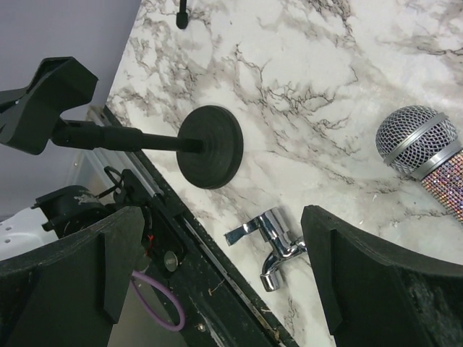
If this image were a map with north pointing up, which of the chrome faucet located at <278, 246> or the glittery silver microphone located at <427, 155> would lie further north?

the glittery silver microphone

If a scanner read the photo column by column starting from the left, which would it reach first: the glittery silver microphone located at <427, 155> or the chrome faucet located at <278, 246>?

the chrome faucet

Flicking between left and right images of a stereo camera here, which would appear to jump less: the chrome faucet located at <278, 246> or the glittery silver microphone located at <427, 155>?

the chrome faucet

Sliding the chrome faucet located at <278, 246> toward the glittery silver microphone located at <427, 155>? Push it right or left, as the camera sees it?

right

If a sonar at the camera pinged, whose echo would come back first, the glittery silver microphone located at <427, 155> or the chrome faucet located at <278, 246>?

the glittery silver microphone

